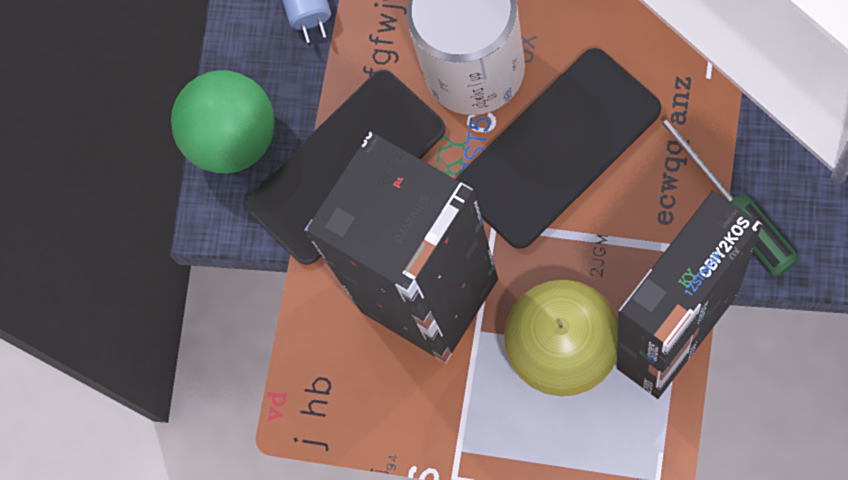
Of the two, the ball at 222,121 and the point at 841,6, which is closest to the camera? Reply in plain English.
That would be the point at 841,6.
Which one's further back, the box at 406,245 or the screwdriver at 770,236? Reply in plain English.
The screwdriver is the farther one.
Looking at this photo, what's the depth of the can at 468,51? Reply in plain English.
Somewhere near 1018 mm.
Checking: how far is the point at 260,197 from my camera right now? Reply in plain English.
It's roughly 1116 mm from the lens.
Let me know whether the point at 99,130 is farther from the camera than 1300 mm.
Yes
What's the camera depth reading for the point at 26,77? Reply in plain English.
It's about 1458 mm away.
What distance separates the point at 466,302 from the camera? Reply in plain English.
It's roughly 1030 mm from the lens.
